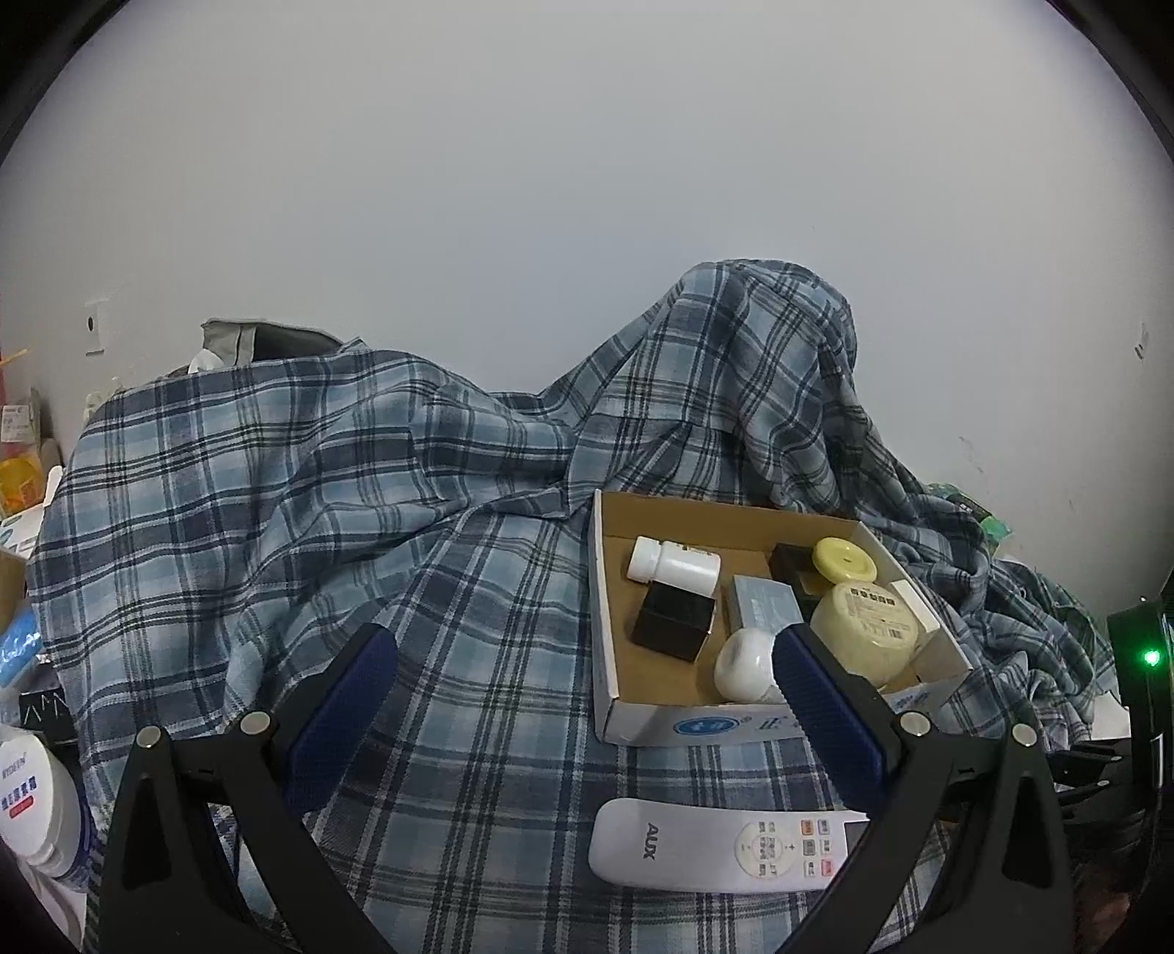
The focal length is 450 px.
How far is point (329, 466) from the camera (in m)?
0.27
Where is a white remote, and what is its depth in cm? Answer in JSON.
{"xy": [662, 846], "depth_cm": 13.4}
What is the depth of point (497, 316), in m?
0.42
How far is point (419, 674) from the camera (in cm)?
20.0
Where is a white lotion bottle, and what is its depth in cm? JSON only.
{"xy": [743, 671], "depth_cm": 19.4}
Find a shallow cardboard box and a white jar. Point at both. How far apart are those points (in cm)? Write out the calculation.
Shallow cardboard box: at (642, 707), depth ≈ 17.2 cm
White jar: at (674, 564), depth ≈ 28.2 cm
Difference in the image plane ≈ 5.5 cm
Depth difference = 28.2 - 17.2 = 11.0 cm
Straight-line distance = sqrt(difference in the image plane^2 + depth difference^2) = sqrt(5.5^2 + 11.0^2) = 12.3 cm
